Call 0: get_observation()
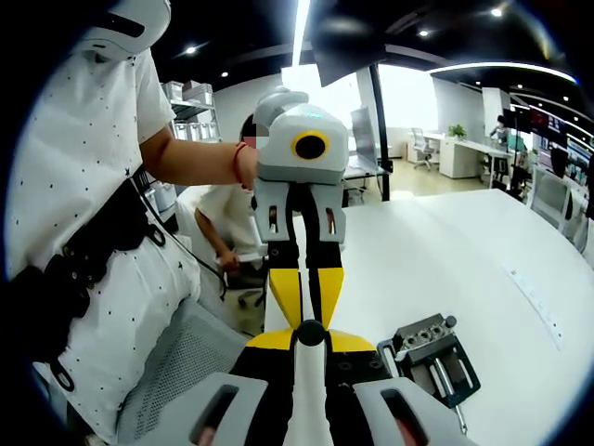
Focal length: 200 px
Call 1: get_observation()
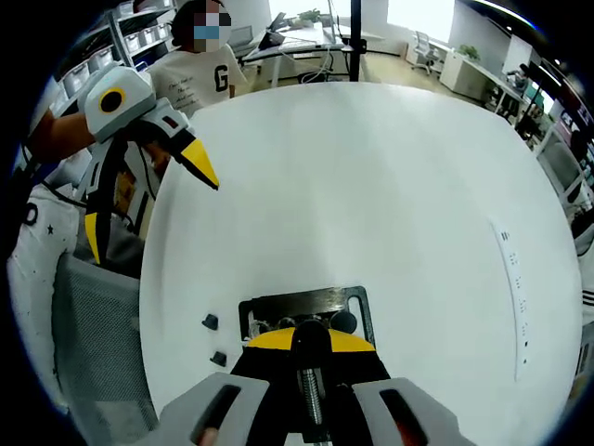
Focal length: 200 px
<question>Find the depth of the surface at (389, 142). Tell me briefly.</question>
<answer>About 29.3 centimetres from the camera.</answer>
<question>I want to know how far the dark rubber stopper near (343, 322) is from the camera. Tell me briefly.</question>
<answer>It's roughly 13.4 centimetres from the lens.</answer>
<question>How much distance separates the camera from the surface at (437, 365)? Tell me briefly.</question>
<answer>The surface at (437, 365) sits about 15.5 centimetres away.</answer>
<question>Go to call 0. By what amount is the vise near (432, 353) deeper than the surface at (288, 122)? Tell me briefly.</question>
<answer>About 6.5 centimetres.</answer>
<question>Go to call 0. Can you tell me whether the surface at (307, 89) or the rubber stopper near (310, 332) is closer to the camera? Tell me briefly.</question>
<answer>The rubber stopper near (310, 332), by the look of it.</answer>
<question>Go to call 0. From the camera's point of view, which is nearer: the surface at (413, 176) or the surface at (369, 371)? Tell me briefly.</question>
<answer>Looks like the surface at (369, 371).</answer>
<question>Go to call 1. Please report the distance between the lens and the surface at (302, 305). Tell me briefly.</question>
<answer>16.0 centimetres or so.</answer>
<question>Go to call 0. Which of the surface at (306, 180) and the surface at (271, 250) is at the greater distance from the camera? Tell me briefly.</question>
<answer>The surface at (306, 180) lies farther out.</answer>
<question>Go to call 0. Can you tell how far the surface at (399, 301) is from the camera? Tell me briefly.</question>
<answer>Roughly 32.7 centimetres.</answer>
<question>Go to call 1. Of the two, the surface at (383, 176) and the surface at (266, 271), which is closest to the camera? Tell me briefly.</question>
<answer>The surface at (266, 271), it seems.</answer>
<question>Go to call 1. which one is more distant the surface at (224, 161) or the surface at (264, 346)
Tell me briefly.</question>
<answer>The surface at (224, 161) is farther.</answer>
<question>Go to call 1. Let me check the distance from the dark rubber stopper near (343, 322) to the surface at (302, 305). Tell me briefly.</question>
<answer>Around 4.0 centimetres, point to point.</answer>
